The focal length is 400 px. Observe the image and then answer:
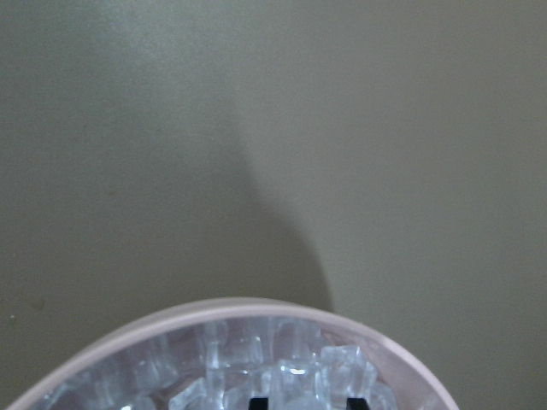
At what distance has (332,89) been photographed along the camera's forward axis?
0.231m

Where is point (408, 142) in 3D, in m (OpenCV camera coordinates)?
(0.084, -0.038, 0.247)

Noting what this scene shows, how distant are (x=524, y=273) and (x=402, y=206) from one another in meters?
0.110

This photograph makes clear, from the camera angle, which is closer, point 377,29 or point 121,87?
point 121,87

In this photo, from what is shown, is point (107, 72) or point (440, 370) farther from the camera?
point (440, 370)

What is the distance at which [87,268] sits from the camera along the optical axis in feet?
0.666

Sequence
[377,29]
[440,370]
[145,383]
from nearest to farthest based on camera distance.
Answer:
1. [145,383]
2. [377,29]
3. [440,370]

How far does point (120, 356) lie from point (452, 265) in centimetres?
20.8

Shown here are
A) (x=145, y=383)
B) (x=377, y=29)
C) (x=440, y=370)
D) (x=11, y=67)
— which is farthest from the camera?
(x=440, y=370)

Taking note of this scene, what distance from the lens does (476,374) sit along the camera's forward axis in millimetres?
272

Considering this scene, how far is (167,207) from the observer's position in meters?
0.211

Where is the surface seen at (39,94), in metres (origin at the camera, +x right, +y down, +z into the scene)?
(-0.115, -0.053, 0.192)

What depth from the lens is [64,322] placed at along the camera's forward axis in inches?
7.94

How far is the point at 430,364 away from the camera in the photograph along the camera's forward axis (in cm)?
26.1

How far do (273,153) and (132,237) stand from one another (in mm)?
89

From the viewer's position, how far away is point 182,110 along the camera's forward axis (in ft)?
0.690

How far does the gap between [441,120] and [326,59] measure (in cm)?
8.5

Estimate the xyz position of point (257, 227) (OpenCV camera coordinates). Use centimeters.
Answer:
(-1.0, 1.4, 22.5)

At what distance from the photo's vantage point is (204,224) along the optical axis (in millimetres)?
217

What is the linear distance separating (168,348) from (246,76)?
0.144 m

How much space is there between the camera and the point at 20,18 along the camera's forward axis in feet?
0.618

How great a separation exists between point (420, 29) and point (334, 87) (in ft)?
0.227

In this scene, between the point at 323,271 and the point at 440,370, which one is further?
the point at 440,370
